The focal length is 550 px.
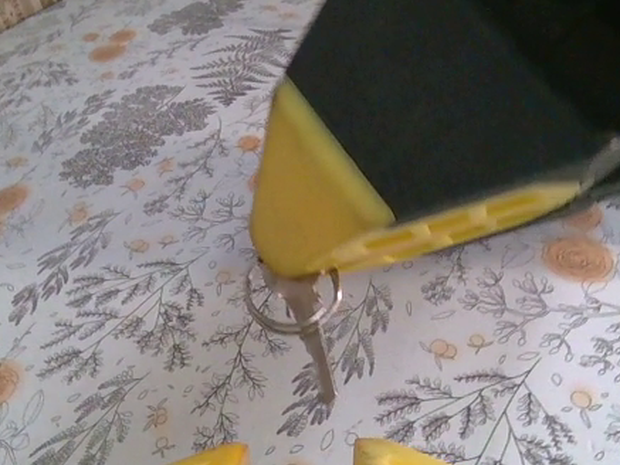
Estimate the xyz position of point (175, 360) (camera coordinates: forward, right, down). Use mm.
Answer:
(291, -72, 69)

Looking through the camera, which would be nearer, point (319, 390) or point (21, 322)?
point (319, 390)

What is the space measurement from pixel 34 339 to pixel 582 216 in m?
0.341

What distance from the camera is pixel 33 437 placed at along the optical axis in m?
0.262

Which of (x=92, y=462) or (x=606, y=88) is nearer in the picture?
(x=606, y=88)

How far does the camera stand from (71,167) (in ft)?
1.424

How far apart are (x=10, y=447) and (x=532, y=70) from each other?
0.281 meters

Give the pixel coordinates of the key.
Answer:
[315,342]

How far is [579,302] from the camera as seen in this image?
30.3 cm

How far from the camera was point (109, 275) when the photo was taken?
341 mm

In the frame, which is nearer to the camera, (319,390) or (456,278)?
(319,390)

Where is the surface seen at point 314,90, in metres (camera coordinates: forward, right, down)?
(0.101, 0.001, -0.025)

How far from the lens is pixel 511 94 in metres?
0.088

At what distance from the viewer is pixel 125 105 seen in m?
0.502

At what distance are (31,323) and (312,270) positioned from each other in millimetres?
265

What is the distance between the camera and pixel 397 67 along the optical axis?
3.76 inches

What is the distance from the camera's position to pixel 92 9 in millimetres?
688

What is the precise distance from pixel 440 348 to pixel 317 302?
0.594 ft
